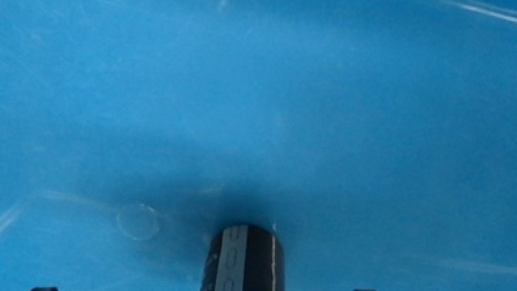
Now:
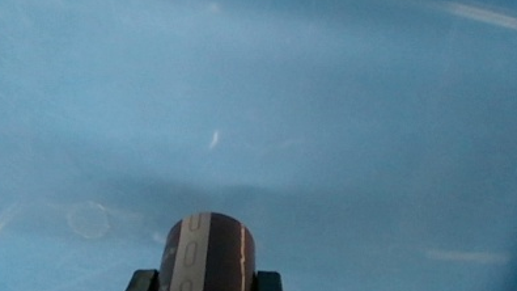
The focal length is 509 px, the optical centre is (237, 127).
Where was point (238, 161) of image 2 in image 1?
[292, 167]
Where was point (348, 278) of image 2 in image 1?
[395, 286]
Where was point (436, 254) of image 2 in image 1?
[485, 265]
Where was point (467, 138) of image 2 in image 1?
out of view
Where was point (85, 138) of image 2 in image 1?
[139, 139]
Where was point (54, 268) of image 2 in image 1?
[98, 268]
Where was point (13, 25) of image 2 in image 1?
[74, 25]
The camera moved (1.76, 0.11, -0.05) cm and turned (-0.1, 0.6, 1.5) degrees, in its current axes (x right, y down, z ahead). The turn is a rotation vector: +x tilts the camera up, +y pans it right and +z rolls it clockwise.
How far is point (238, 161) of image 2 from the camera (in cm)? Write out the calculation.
Match in image 1: (292, 167)
Lens distortion: small
Corrected for the turn = (292, 167) rotated by (0.1, -0.6, -1.5) degrees = (288, 165)
Disparity in x = 288 - 238 = 50 px
Pixels from centre = 288 - 237 = 51 px
Depth = (focal length · move right - pixels from centre · move ahead) / disparity = (509 · 1.76 - 51 · (-0.05)) / 50 = (895.84 - (-2.55)) / 50 = 898.39 / 50 = 18.0 cm
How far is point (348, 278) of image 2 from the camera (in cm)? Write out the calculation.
Match in image 1: (395, 286)
Lens distortion: small
Corrected for the turn = (395, 286) rotated by (0.1, -0.6, -1.5) degrees = (393, 280)
Disparity in x = 393 - 348 = 45 px
Pixels from centre = 393 - 237 = 156 px
Depth = (focal length · move right - pixels from centre · move ahead) / disparity = (509 · 1.76 - 156 · (-0.05)) / 45 = (895.84 - (-7.8)) / 45 = 903.64 / 45 = 20.1 cm
